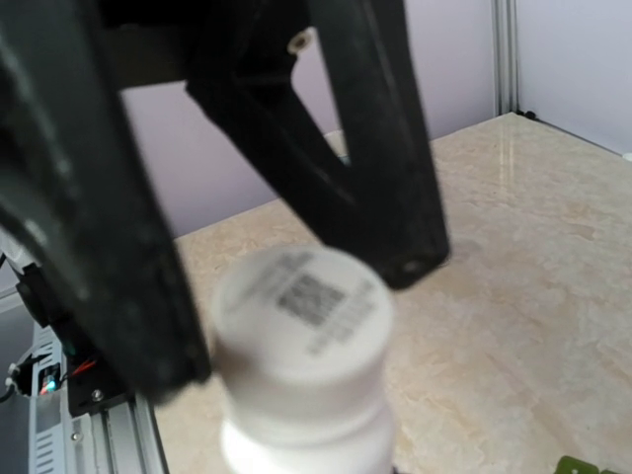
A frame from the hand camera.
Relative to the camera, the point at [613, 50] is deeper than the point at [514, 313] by 0.18 meters.
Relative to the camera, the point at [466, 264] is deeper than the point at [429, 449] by 0.18 meters.
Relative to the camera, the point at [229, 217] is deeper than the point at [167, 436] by 0.31 meters.
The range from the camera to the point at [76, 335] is 0.50 meters.
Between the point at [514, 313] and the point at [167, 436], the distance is 0.35 meters.
